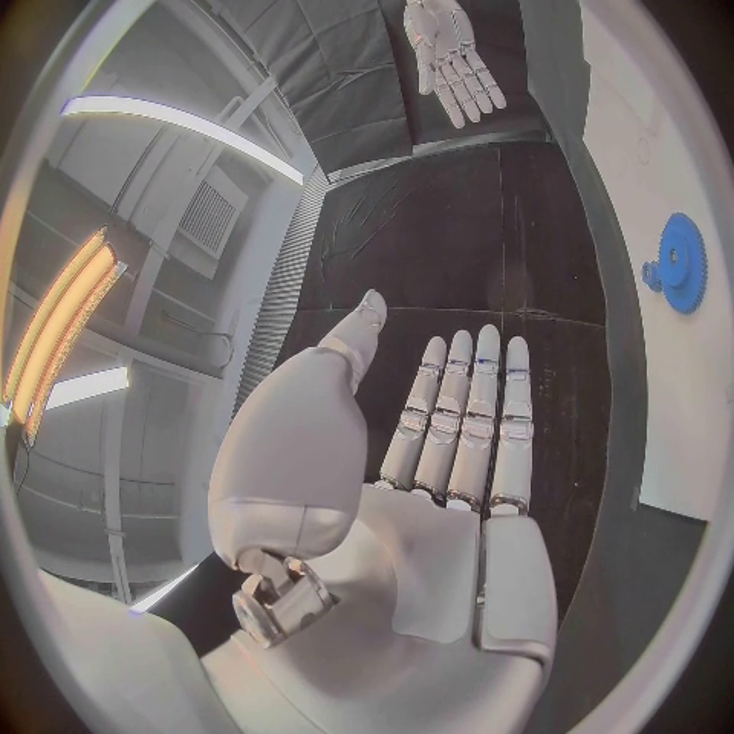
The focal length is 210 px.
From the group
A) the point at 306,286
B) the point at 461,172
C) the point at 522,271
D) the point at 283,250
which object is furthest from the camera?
the point at 283,250

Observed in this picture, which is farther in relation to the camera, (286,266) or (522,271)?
(286,266)

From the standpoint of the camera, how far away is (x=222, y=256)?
4.823 feet

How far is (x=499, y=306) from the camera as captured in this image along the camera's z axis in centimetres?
59.1

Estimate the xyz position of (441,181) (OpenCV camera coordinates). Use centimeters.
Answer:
(33.4, -70.4, 79.9)

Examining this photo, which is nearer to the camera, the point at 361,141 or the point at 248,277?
the point at 361,141

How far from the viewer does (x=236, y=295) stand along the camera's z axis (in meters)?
1.49

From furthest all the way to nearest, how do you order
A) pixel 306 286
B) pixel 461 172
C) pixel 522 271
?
pixel 306 286
pixel 461 172
pixel 522 271

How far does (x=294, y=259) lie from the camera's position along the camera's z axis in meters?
1.21

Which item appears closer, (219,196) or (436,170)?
(436,170)

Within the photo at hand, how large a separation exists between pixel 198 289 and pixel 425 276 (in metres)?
1.83

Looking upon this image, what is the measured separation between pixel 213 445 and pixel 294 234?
1415 millimetres

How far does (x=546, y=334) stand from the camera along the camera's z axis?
0.51m

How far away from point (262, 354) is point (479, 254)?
1.18 m

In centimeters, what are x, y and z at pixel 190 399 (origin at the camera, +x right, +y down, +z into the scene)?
(-144.0, 20.6, 129.3)

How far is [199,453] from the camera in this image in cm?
130.1

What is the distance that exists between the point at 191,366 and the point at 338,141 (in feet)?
5.49

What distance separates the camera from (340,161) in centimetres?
106.1

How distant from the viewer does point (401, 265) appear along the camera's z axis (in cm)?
80.1

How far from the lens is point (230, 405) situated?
4.110 ft

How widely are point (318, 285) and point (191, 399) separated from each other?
1317 millimetres

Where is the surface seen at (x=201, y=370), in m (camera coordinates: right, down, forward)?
(-1.346, 0.019, 1.336)

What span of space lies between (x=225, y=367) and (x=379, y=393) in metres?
1.31
